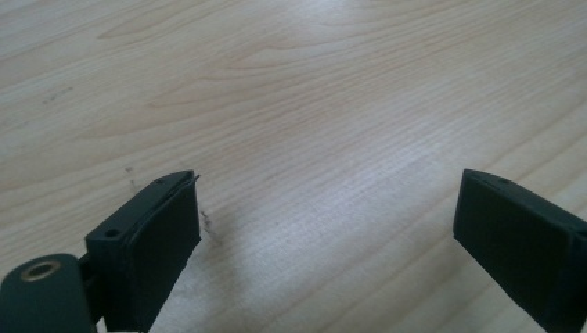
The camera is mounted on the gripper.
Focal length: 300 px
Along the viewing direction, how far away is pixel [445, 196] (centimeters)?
11.5 cm
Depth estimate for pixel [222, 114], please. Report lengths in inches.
5.2 in
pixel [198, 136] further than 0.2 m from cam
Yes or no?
No
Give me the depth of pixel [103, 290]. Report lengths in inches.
2.4 in
